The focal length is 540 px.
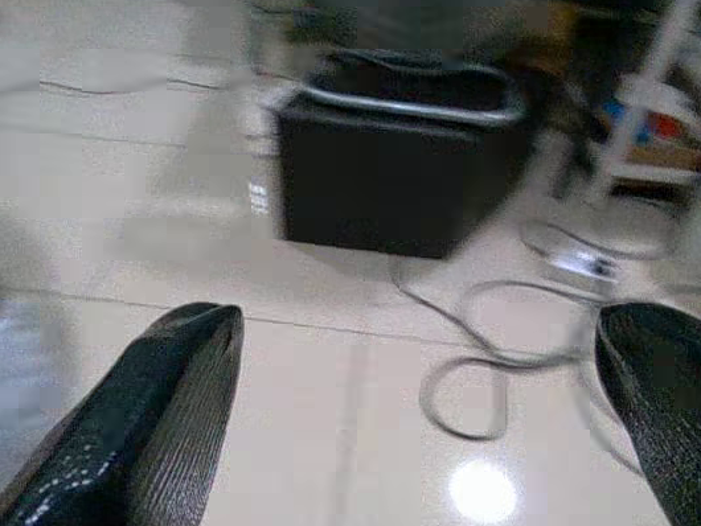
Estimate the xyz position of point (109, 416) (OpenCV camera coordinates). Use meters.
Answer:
(-0.028, 0.018, 0.063)

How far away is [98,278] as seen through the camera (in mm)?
1054

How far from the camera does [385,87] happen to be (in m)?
0.954

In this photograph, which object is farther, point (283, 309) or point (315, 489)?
point (283, 309)

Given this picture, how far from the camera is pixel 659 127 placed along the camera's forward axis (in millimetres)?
1188

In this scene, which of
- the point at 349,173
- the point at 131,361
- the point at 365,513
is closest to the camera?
the point at 131,361

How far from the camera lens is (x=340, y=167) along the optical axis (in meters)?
0.985

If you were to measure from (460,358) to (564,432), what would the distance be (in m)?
0.205

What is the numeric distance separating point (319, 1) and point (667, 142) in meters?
0.820

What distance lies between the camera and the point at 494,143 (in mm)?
943

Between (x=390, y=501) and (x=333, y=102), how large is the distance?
0.651m

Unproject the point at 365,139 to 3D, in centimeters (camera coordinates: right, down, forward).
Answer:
(2.7, -21.4, 93.6)

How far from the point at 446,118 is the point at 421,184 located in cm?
12.7

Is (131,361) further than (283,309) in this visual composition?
No

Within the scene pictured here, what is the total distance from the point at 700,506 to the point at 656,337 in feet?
0.079

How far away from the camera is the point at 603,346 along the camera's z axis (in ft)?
0.324

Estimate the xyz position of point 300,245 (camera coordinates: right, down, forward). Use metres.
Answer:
(-0.103, -0.037, 1.138)

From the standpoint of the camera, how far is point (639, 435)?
3.44 inches

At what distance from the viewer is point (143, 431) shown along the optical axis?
0.206ft

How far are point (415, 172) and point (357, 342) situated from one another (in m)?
0.322

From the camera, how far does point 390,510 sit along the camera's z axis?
75.9 cm

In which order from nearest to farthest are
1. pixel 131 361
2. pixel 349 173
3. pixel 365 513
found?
pixel 131 361
pixel 365 513
pixel 349 173

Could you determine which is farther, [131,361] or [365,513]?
[365,513]
